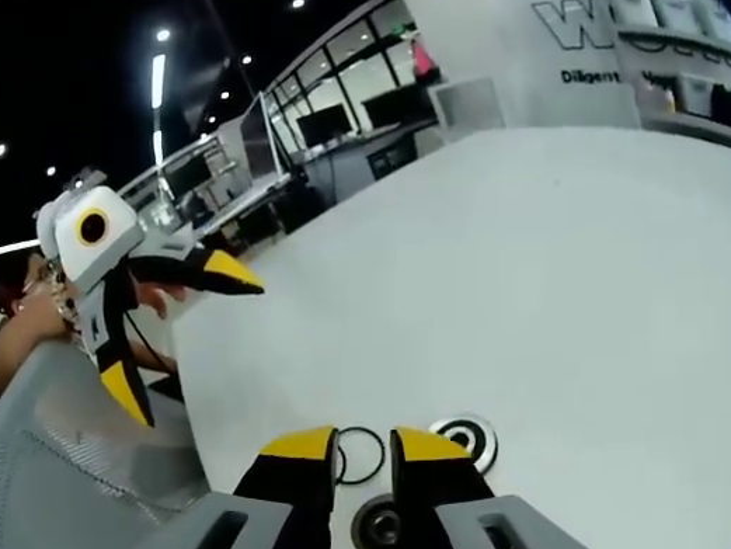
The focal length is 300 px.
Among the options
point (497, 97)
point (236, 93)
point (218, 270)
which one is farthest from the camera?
point (236, 93)

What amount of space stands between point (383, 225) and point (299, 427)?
1.189 ft

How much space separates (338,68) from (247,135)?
3.523 metres

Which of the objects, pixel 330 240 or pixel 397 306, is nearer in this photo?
pixel 397 306

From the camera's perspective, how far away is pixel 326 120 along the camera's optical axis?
101.95 inches

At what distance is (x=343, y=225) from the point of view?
57.3 cm

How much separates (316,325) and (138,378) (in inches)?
7.91

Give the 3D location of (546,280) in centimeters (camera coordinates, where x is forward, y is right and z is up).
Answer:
(24.1, 17.0, -0.4)

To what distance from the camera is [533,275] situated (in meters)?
0.253

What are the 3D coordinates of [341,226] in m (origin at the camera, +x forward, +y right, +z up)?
(0.572, -0.046, 0.093)

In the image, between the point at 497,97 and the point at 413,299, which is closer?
the point at 413,299

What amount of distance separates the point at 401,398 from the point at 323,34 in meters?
4.282

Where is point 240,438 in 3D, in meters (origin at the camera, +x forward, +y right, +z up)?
(0.212, -0.109, -0.142)

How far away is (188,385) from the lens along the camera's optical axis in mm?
305

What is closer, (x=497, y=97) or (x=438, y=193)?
(x=438, y=193)

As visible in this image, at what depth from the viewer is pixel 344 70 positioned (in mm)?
3371

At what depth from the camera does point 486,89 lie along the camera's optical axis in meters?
1.375

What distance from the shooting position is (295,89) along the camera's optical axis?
13.248 ft

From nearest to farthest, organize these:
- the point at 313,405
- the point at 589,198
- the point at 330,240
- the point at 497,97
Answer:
the point at 313,405 → the point at 589,198 → the point at 330,240 → the point at 497,97

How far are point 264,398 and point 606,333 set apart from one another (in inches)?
11.69

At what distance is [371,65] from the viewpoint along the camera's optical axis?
309.6 cm

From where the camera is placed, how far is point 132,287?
0.215m

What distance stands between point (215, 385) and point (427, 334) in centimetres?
23.8
